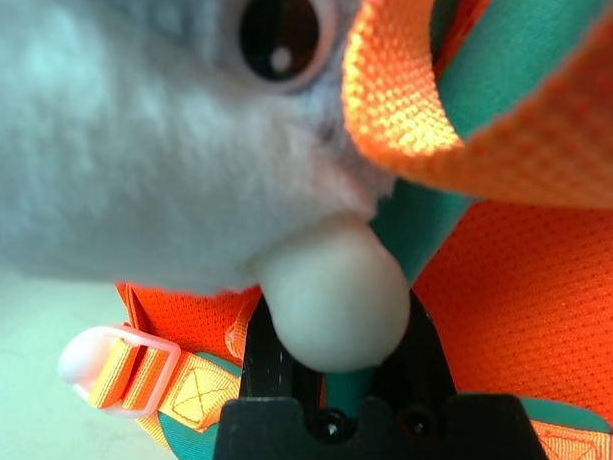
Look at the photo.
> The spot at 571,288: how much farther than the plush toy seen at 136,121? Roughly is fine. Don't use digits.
five centimetres
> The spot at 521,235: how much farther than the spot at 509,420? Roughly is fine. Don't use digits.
four centimetres
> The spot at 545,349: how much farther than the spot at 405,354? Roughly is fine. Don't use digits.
three centimetres
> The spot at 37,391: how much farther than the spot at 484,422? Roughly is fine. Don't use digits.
thirteen centimetres
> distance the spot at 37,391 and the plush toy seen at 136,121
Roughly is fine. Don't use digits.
twenty centimetres
